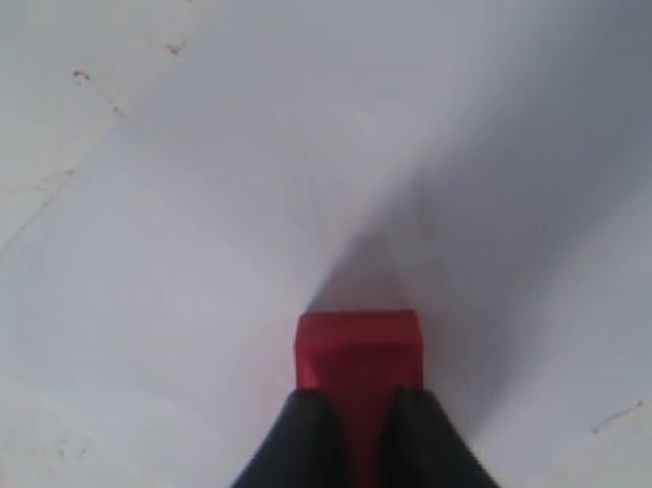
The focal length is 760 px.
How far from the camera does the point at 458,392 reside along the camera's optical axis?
14.3 cm

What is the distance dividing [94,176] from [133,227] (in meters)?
0.011

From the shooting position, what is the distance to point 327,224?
0.441 feet

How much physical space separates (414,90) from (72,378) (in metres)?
0.083

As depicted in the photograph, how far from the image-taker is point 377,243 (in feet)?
0.443

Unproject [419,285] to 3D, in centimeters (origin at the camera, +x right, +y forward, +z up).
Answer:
(1.7, 13.7, -0.7)

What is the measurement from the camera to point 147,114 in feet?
0.426

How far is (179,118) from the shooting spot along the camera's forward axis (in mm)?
130

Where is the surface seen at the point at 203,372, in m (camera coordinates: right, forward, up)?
(-0.023, 0.144, -0.024)

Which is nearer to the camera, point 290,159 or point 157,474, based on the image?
point 290,159

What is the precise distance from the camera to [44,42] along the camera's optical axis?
12.7cm

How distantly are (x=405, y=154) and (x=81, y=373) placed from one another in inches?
2.87

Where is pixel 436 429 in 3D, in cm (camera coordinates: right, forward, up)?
(1.4, 9.9, -2.4)

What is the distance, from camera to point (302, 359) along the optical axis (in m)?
0.117

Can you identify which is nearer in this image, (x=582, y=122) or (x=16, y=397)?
(x=582, y=122)

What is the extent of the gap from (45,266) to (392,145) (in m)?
0.066

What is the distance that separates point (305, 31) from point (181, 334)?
59mm

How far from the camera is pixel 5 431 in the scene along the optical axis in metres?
0.150

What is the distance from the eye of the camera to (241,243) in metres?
0.136

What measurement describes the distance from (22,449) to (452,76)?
10.7 centimetres
